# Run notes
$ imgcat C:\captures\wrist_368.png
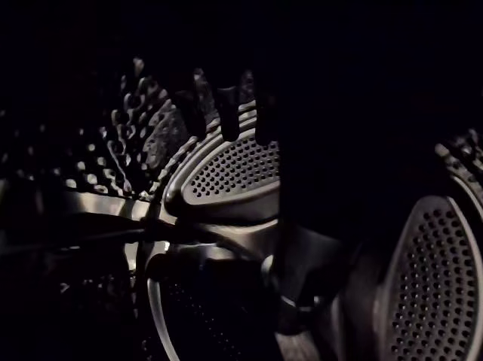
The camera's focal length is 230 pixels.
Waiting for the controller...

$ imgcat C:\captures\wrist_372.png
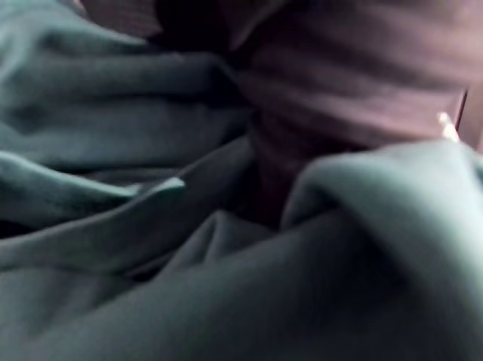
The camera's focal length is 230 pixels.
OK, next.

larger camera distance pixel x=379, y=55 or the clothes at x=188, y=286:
pixel x=379, y=55
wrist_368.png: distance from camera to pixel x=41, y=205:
4 in
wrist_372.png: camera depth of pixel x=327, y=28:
3 in
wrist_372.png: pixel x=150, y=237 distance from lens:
3 in
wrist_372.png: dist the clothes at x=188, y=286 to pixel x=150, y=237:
2 in
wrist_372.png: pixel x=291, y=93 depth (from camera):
3 in
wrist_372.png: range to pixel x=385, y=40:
3 in
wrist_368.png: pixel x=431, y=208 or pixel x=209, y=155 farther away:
pixel x=209, y=155
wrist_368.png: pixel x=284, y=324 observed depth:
5 in
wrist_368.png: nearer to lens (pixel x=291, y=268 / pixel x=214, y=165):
pixel x=291, y=268
